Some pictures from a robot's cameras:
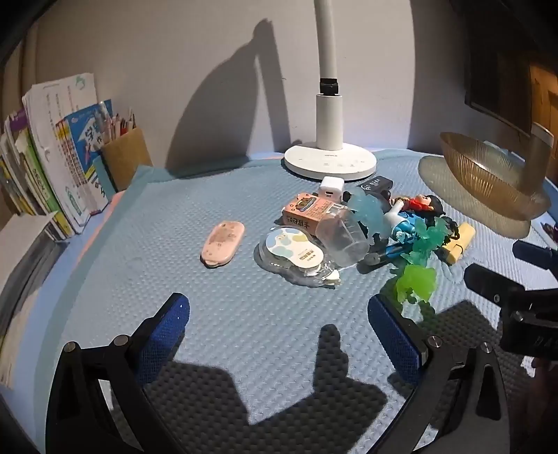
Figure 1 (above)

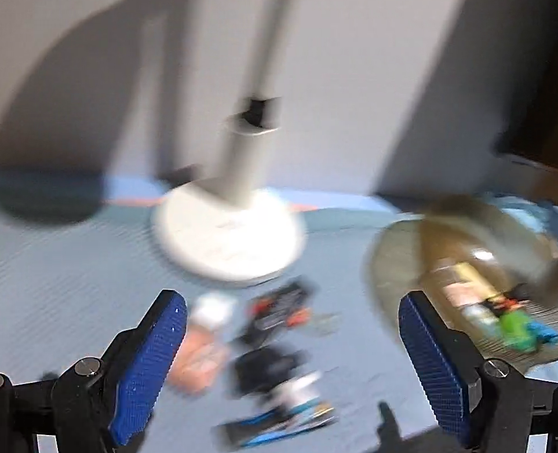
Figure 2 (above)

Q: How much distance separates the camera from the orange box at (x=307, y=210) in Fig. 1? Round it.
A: roughly 8 inches
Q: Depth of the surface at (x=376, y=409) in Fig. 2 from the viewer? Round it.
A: roughly 11 inches
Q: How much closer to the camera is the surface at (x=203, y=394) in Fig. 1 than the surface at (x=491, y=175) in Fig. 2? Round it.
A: 19 inches
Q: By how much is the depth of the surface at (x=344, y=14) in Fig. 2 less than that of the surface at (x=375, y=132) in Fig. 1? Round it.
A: 2 inches
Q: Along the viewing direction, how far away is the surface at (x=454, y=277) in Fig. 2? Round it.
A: roughly 17 inches
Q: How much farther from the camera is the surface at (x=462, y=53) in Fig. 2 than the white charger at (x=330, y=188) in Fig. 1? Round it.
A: 7 inches
